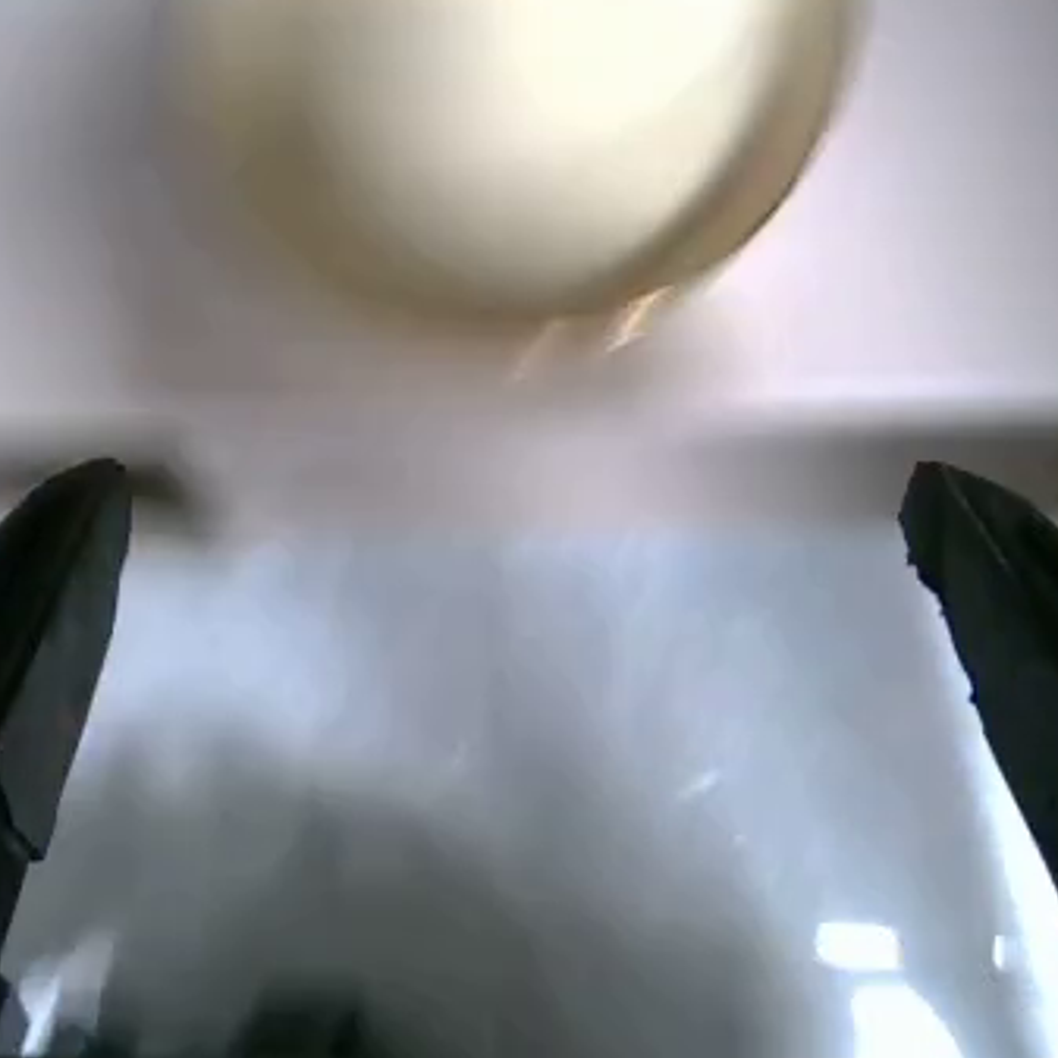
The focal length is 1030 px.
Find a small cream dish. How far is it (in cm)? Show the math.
Pixel: (516, 114)
Edges: (205, 150), (814, 150)
Size in the image = 814 - 205 = 609 px
True size ≈ 14.8 cm
Distance from the camera = focal length * true size / size in the image = 1030 * 14.8 / 609 = 25.0 cm
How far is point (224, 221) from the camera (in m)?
0.260
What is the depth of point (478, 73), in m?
0.250
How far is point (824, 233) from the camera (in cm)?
23.9
